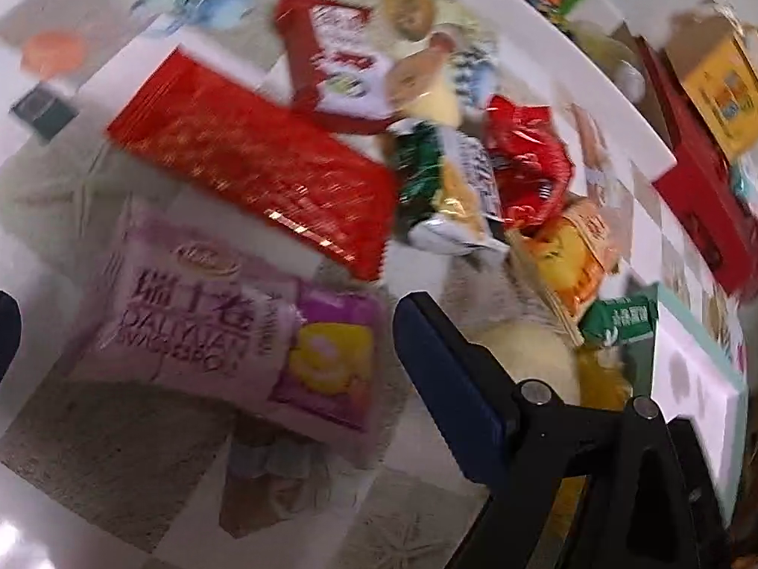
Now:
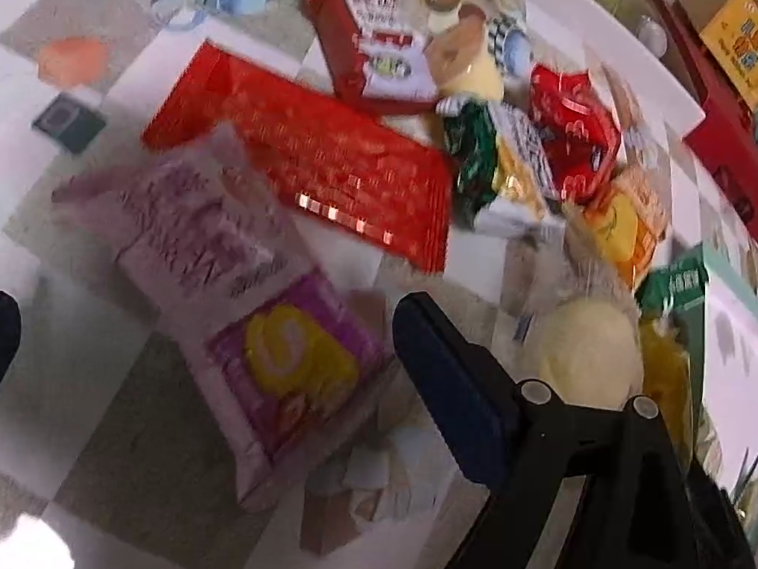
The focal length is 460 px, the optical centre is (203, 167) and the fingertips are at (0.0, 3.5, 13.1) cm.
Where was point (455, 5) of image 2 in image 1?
[426, 34]
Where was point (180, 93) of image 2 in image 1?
[147, 94]
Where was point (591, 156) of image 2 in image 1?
[540, 185]
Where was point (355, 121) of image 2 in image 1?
[308, 133]
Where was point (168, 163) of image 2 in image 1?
[128, 157]
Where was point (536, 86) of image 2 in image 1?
[492, 115]
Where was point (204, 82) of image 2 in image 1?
[170, 86]
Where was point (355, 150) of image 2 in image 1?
[304, 160]
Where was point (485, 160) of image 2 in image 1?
[429, 179]
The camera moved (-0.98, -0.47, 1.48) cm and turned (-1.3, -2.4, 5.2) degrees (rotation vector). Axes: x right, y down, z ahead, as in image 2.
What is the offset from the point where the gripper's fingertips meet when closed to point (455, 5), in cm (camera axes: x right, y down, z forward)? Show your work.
In image 1: (426, 34)
Lens distortion: too large to triangulate
Depth ≈ 23.7 cm
Right of the camera ≈ 15.4 cm
Down from the camera ≈ -9.8 cm
From the fingertips = (right, down, depth) − fingertips = (15.4, -9.8, 23.7) − (0.0, 3.5, 13.1) = (15.4, -13.3, 10.6) cm
Would the fingertips close on that exact spot? no
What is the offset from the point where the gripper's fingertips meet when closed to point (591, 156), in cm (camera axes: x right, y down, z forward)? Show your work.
In image 1: (540, 185)
Lens distortion: too large to triangulate
Depth ≈ 15.7 cm
Right of the camera ≈ 18.0 cm
Down from the camera ≈ -0.5 cm
From the fingertips = (right, down, depth) − fingertips = (18.0, -0.5, 15.7) − (0.0, 3.5, 13.1) = (18.0, -4.0, 2.6) cm
Would the fingertips close on that exact spot? no
